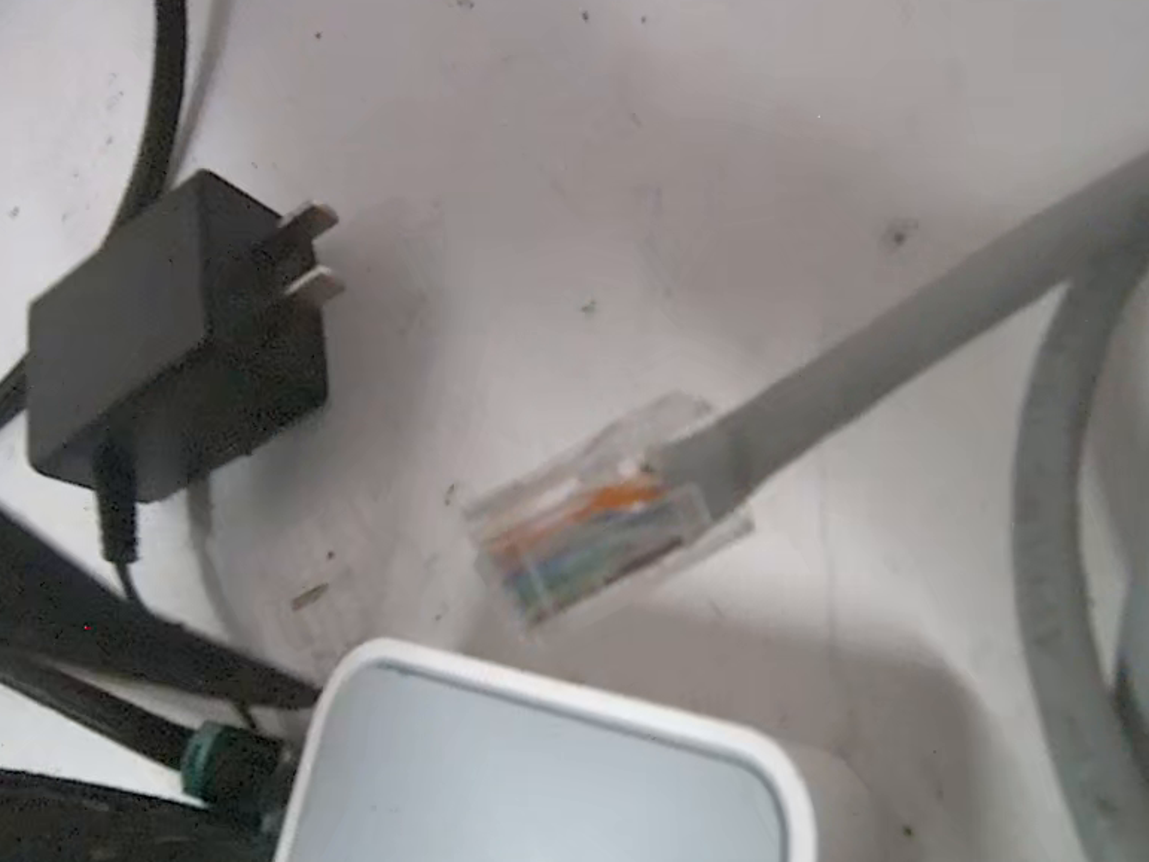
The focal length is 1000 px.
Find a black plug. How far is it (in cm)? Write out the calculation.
Position in the image: (180, 328)
Edge pixels: (28, 436), (313, 254)
Span in the image = √((313 - 28)² + (436 - 254)²) = 338 px
True span ≈ 5.7 cm
Distance = focal length × true span / span in the image = 1000 × 5.7 / 338 = 16.9 cm
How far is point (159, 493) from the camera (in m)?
0.186
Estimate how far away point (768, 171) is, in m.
0.139
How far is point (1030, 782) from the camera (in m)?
0.105
